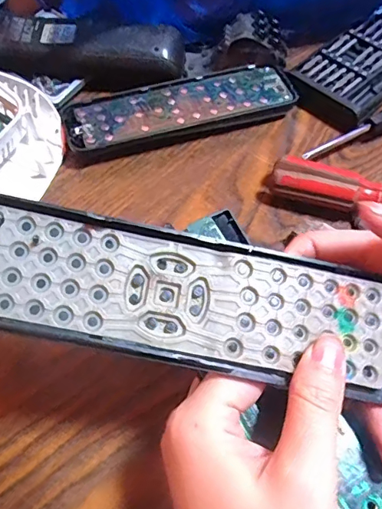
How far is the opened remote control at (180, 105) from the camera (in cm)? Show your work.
Edge pixels: (66, 134), (291, 85)
Physical span parallel to the image plane ~ 15.5 cm
Span in pixels = sqrt((291 - 66)**2 + (134 - 85)**2) = 230 px
Focal length ~ 460 px
Depth = focal length * physical span / span in pixels = 460 * 15.5 / 230 = 31.0 cm
